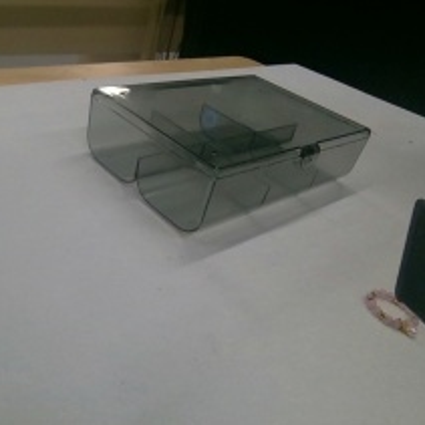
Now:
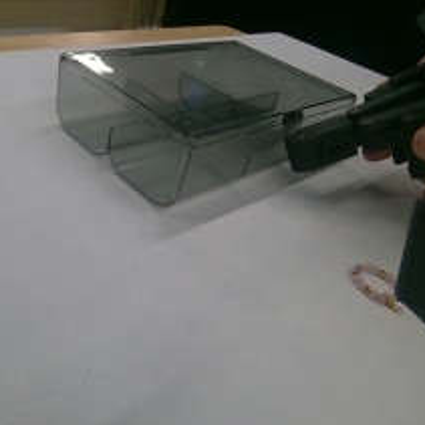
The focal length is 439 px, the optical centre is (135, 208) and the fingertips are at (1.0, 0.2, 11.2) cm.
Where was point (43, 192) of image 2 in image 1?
[75, 216]
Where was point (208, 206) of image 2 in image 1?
[230, 232]
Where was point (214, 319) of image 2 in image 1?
[236, 338]
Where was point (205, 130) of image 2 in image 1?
[228, 162]
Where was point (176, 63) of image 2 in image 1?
[198, 96]
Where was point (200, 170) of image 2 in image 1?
[222, 199]
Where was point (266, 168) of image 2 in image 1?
[285, 198]
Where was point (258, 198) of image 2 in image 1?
[277, 226]
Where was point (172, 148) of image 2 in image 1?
[196, 177]
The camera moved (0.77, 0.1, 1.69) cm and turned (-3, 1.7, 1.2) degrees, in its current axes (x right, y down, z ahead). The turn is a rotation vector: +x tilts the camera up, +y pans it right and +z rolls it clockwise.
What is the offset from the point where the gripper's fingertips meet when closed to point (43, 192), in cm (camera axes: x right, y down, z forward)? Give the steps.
Match in image 1: (75, 216)
Lens distortion: small
With the camera's turn undone = (75, 216) rotated by (3, -1.7, -1.2) degrees = (62, 194)
Disparity in x = 62 - 43 = 19 px
Pixels from centre = 62 - 135 = -73 px
Depth = (focal length * move right - pixels from centre * move ahead) / disparity = (439 * 0.77 - (-73) * 1.69) / 19 = (338.03 - (-123.37)) / 19 = 461.4 / 19 = 24.3 cm
Right of the camera = (x - centre x) * depth / focal length = (43 - 135) * 24.3 / 439 = -5.1 cm
Down from the camera = (y - centre y) * depth / focal length = (192 - 208) * 24.3 / 439 = -0.9 cm
Offset = (right, down, depth) - fingertips = (-5.1, -0.9, 24.3) - (1.0, 0.2, 11.2) = (-6.1, -1.1, 13.1) cm
Is that point where the fingertips would close? no
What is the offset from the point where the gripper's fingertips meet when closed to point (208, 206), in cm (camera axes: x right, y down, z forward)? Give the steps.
Match in image 1: (230, 232)
Lens distortion: small
With the camera's turn undone = (230, 232) rotated by (3, -1.7, -1.2) degrees = (217, 207)
Disparity in x = 217 - 208 = 9 px, too small to triangulate
Estimated depth: about 26.3 cm
Right of the camera = (x - centre x) * depth / focal length = (208 - 135) * 26.3 / 439 = 4.4 cm
Down from the camera = (y - centre y) * depth / focal length = (206 - 208) * 26.3 / 439 = -0.1 cm
Offset = (right, down, depth) - fingertips = (4.4, -0.1, 26.3) - (1.0, 0.2, 11.2) = (3.4, -0.3, 15.1) cm
Is that point where the fingertips would close? no
